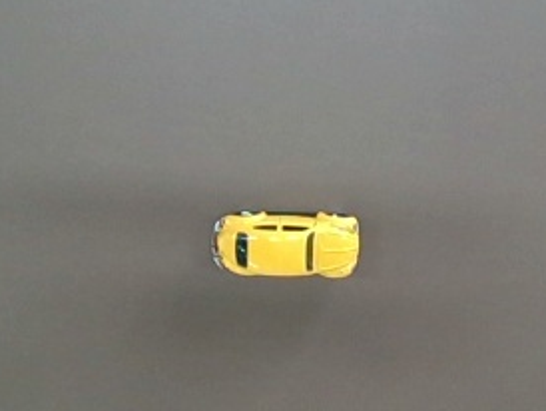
The vector from the surface at (154, 228) to the surface at (108, 242) has a length of 3.7 centimeters.
The z-distance from the camera to the surface at (108, 242) is 60.2 centimeters.
In camera coordinates, the surface at (275, 108) has a depth of 57.4 centimeters.
Relative to the camera, the surface at (527, 320) sits at a depth of 60.7 centimeters.
